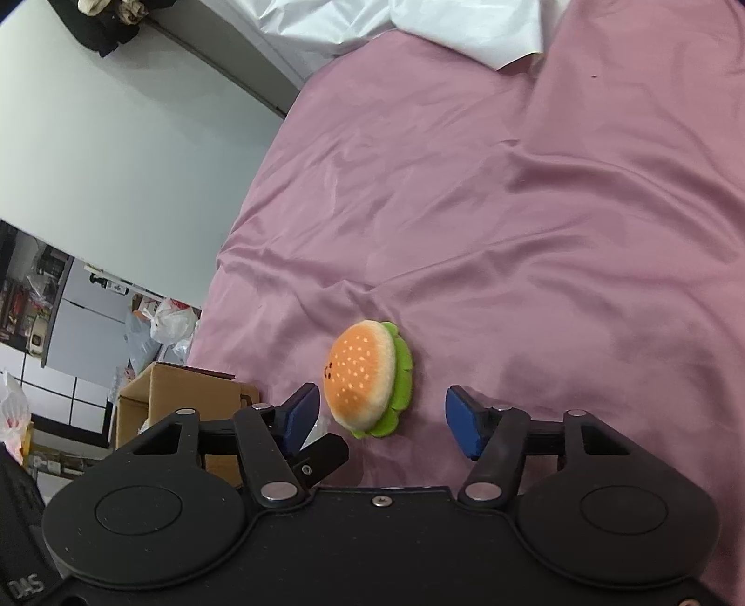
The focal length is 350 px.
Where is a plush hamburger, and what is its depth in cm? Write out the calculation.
Pixel: (368, 369)
Edges: (366, 435), (369, 320)
Size in the image = sqrt((369 - 366)^2 + (435 - 320)^2) = 115 px
Actual size ≈ 5.9 cm
Distance from the camera = focal length * actual size / size in the image = 350 * 5.9 / 115 = 18.0 cm
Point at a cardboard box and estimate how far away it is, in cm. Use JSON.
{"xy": [164, 388], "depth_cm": 20.4}
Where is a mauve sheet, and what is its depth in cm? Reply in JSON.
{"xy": [549, 238], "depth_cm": 15.4}
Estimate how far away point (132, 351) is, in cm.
168.6
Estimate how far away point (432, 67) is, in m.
0.264
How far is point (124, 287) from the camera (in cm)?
120.7
